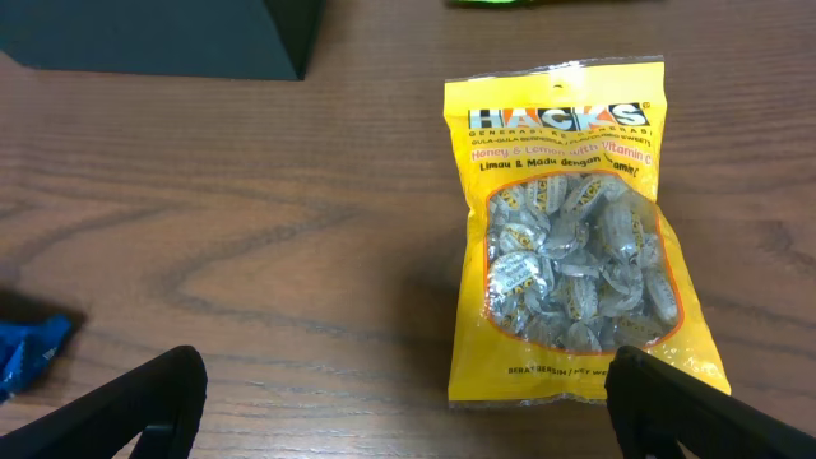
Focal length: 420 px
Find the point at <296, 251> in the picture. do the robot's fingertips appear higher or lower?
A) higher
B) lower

B)

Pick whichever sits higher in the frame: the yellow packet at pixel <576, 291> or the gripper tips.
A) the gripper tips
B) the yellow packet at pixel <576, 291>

B)

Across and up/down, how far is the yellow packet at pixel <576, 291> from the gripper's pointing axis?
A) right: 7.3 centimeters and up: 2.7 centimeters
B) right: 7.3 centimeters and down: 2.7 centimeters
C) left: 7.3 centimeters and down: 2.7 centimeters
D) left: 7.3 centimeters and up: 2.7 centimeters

B)

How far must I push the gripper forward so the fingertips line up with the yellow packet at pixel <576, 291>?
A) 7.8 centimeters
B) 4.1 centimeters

A)

